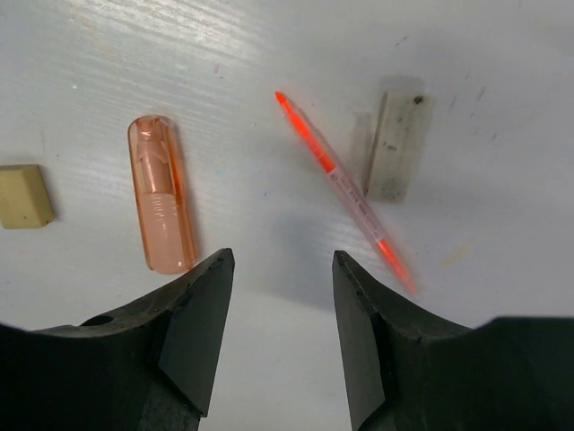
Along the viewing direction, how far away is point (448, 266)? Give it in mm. Maybe 205 millimetres.
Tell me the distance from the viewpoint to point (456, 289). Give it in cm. Looks like 21.2 centimetres.
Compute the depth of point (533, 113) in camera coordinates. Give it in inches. About 6.7 inches.
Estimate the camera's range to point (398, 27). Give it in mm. Close to 155 millimetres.
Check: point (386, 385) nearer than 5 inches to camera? Yes.
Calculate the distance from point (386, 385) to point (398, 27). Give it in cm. Around 14.8 centimetres, point to point.
